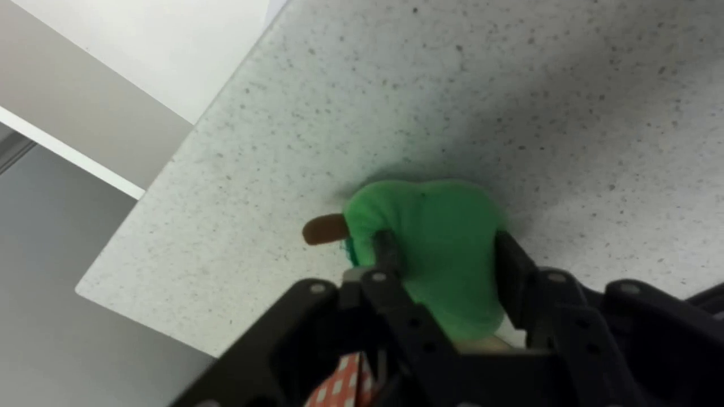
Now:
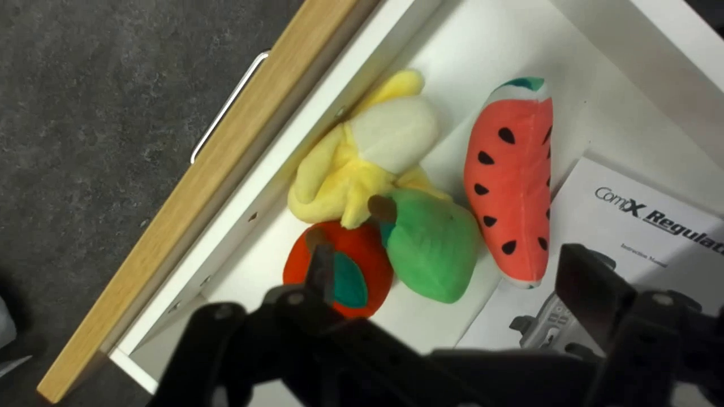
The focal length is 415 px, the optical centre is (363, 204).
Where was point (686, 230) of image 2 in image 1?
out of view
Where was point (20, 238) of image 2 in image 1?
out of view
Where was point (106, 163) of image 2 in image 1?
out of view
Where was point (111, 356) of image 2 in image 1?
out of view
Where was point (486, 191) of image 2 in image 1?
out of view
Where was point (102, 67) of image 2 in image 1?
out of view
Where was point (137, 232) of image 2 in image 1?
out of view
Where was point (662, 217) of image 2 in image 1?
out of view
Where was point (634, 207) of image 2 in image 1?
out of view
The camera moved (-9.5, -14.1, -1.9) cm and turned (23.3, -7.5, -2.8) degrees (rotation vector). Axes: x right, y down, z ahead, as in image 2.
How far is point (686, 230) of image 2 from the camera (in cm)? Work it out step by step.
Same point in image 1: out of view, so can't triangulate
Depth ≈ 27.7 cm
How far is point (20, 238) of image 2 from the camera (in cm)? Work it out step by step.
Same point in image 1: out of view, so can't triangulate
Depth ≈ 140.0 cm
